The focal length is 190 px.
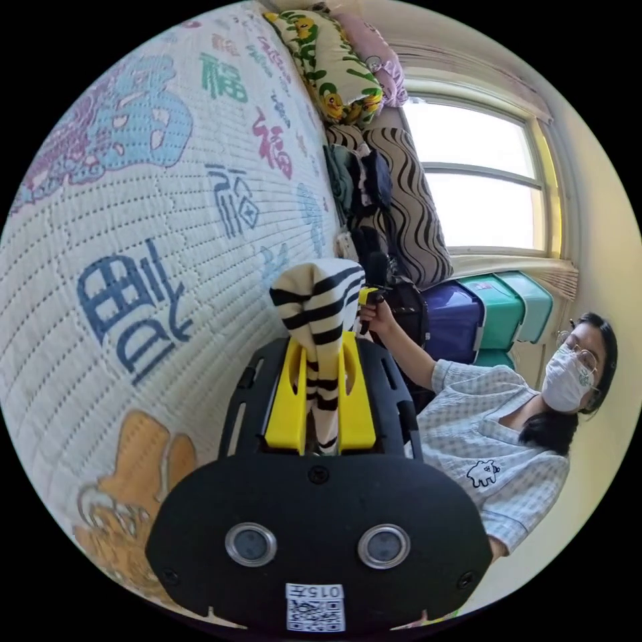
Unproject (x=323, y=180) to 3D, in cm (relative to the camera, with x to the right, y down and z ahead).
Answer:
(-0.2, -44.3, 45.9)

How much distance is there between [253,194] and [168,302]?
0.474ft

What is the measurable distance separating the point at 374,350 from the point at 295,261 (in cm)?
19.7

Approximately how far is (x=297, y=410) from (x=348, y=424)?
0.021 meters

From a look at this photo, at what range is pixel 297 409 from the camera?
2.85 inches

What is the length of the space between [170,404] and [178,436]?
2.1 cm

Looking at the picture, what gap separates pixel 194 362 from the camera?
0.104m

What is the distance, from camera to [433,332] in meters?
0.894

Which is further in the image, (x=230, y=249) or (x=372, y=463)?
(x=230, y=249)

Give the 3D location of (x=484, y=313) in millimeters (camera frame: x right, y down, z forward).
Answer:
(813, -73, 742)

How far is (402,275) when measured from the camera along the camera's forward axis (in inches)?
41.93

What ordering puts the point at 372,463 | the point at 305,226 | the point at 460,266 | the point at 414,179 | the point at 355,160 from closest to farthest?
the point at 372,463, the point at 305,226, the point at 355,160, the point at 414,179, the point at 460,266

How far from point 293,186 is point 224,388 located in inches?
11.88

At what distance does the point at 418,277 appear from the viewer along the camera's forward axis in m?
1.017

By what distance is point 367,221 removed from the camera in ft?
2.938

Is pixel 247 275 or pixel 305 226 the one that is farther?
pixel 305 226

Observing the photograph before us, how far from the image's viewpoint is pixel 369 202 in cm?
68.6

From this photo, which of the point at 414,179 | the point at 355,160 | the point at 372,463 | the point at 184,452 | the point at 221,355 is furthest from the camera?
the point at 414,179

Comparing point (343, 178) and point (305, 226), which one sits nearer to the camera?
point (305, 226)

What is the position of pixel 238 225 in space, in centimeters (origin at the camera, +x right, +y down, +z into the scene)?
(-7.5, -9.0, 14.1)

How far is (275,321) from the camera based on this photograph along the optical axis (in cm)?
19.4

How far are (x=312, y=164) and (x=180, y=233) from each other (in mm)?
440

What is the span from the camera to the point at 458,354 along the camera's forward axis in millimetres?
895
